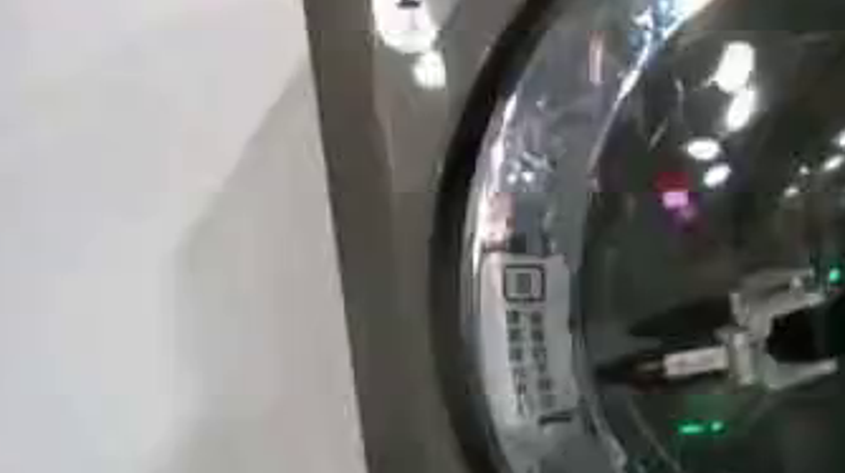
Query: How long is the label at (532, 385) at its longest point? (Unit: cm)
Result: 11cm
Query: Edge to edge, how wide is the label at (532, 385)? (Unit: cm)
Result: 6cm
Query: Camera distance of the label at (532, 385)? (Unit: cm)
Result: 52cm
